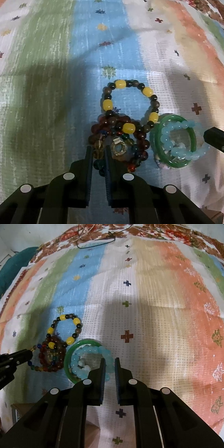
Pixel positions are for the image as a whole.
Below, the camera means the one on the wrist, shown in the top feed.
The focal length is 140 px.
If I'm looking through this camera, how far away is the striped cloth seen at (x=41, y=58)?
6.9 inches

In the actual world, the spot at (x=92, y=110) is how far from the striped cloth seen at (x=41, y=58)?
4.4 inches

Please tell me the depth of the spot at (x=200, y=184) as seen from the camera.
6.4 inches

By what amount is the spot at (x=97, y=44) deeper than the spot at (x=172, y=158)?
1.8 inches

